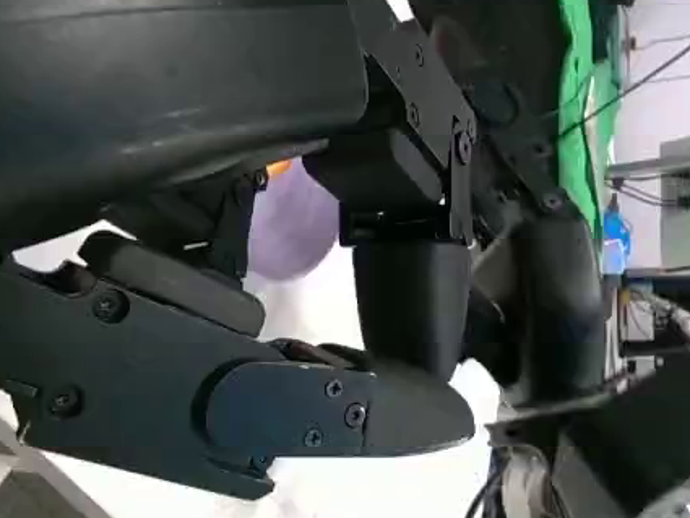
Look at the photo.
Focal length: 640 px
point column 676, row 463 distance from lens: 172 millimetres.
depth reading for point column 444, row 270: 137 millimetres.
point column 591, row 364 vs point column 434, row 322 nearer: Point column 434, row 322.
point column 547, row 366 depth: 225 millimetres.
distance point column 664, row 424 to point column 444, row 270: 94 millimetres.
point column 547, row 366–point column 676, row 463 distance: 60 millimetres.
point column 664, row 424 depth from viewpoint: 179 millimetres.
